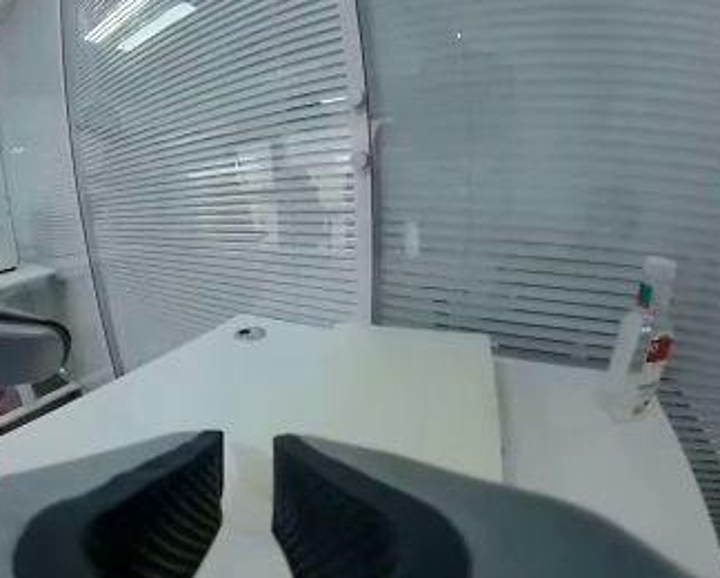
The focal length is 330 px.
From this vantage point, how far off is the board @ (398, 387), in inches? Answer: 16.7in
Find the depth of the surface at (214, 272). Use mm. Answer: 810mm
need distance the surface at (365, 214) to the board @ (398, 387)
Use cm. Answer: 32.7cm
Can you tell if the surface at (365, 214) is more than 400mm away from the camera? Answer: yes
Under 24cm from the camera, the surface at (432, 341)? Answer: no
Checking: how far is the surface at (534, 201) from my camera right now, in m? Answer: 0.558m
